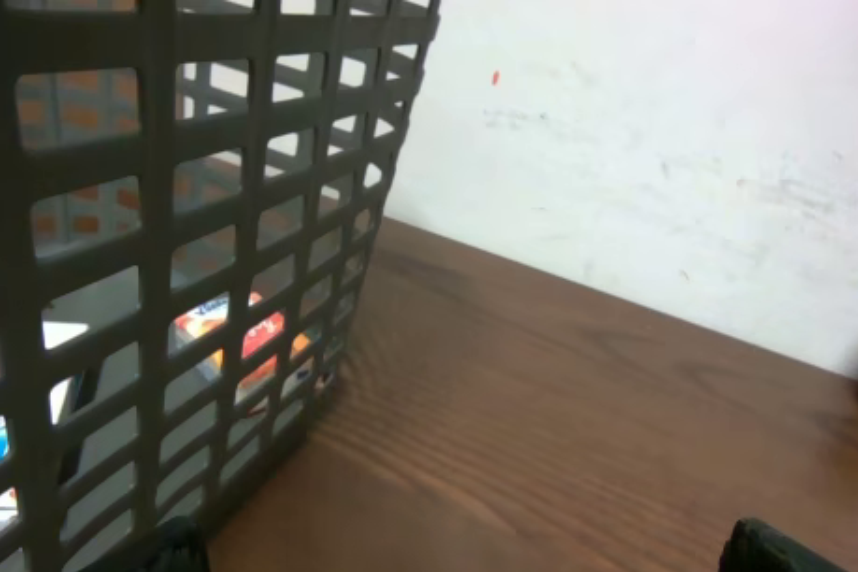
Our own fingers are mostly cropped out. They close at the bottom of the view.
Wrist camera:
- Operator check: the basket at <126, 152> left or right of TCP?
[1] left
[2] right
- 1
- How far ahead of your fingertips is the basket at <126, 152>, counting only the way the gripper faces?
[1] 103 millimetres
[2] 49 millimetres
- 2
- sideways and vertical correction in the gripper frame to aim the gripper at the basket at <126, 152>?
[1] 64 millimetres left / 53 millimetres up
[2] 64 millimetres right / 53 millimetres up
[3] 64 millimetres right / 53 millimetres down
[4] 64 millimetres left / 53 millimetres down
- 1
